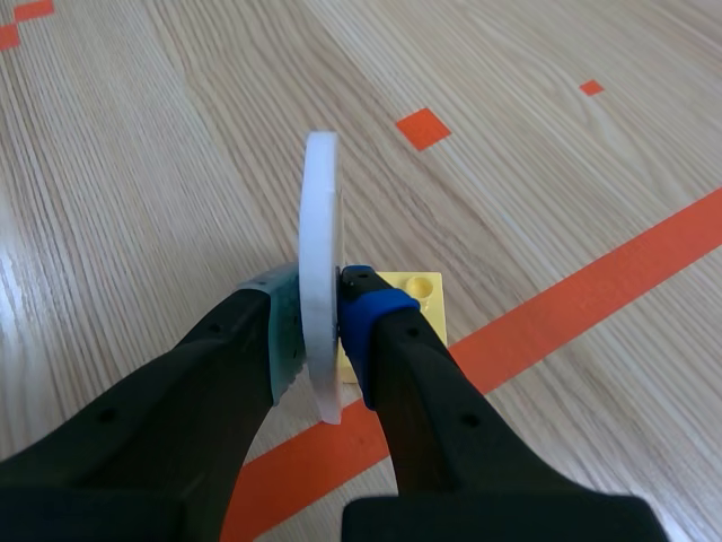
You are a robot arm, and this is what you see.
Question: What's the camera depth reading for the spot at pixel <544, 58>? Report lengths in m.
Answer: 0.225m

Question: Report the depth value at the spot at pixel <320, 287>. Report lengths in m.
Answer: 0.085m

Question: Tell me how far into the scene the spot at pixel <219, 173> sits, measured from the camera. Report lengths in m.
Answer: 0.190m

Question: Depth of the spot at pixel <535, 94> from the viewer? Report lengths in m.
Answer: 0.213m

